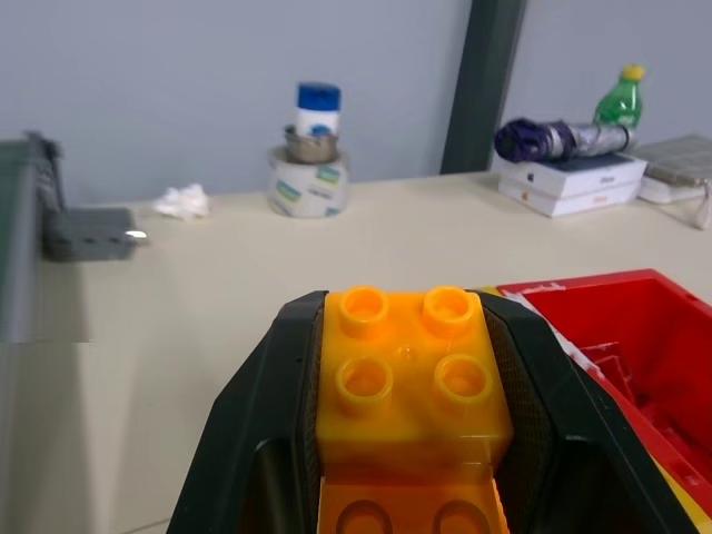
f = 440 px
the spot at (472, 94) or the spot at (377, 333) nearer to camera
The spot at (377, 333)
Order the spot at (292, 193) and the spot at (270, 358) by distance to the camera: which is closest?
The spot at (270, 358)
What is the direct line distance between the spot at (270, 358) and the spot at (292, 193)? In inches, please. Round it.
About 17 in
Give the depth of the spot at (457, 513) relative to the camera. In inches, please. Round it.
About 3 in
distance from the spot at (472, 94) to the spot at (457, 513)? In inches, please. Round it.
About 40 in
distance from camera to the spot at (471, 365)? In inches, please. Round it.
About 3 in
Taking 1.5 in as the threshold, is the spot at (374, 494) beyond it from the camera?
Yep
